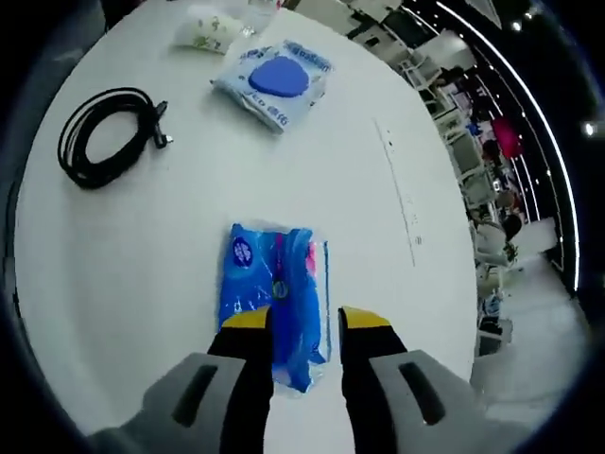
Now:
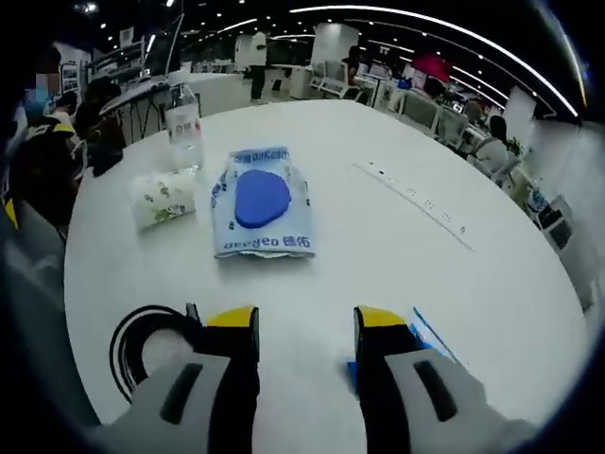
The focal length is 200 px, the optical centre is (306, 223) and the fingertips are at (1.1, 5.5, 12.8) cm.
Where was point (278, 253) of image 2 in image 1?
[256, 109]
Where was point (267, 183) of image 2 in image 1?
[293, 73]
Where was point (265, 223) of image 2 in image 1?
[266, 92]
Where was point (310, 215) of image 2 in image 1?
[306, 112]
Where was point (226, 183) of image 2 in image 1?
[264, 54]
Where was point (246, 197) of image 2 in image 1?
[269, 69]
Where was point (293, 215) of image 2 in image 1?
[293, 102]
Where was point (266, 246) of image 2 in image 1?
[253, 100]
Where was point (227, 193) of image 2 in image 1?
[258, 59]
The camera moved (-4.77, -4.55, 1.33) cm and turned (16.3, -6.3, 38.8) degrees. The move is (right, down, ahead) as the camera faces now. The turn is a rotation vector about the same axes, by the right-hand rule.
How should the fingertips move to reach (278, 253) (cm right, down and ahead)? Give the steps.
Same point in image 1: (256, 109)
Lens distortion: too large to triangulate
Depth by eye ~ 19.6 cm
Right of the camera = (x - centre x) * depth / focal length = (278 - 306) * 19.6 / 200 = -2.7 cm
Down from the camera = (y - centre y) * depth / focal length = (253 - 223) * 19.6 / 200 = 2.9 cm
Offset = (right, down, depth) - fingertips = (-2.7, 2.9, 19.6) - (1.1, 5.5, 12.8) = (-3.8, -2.6, 6.8) cm
Between the fingers? no
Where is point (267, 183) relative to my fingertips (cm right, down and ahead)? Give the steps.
Same point in image 1: (293, 73)
Lens distortion: too large to triangulate
Depth by eye ~ 27.6 cm
Right of the camera ~ -5.6 cm
Down from the camera ~ -5.6 cm
Offset = (right, down, depth) - fingertips = (-5.6, -5.6, 27.6) - (1.1, 5.5, 12.8) = (-6.7, -11.1, 14.8) cm
Between the fingers? no
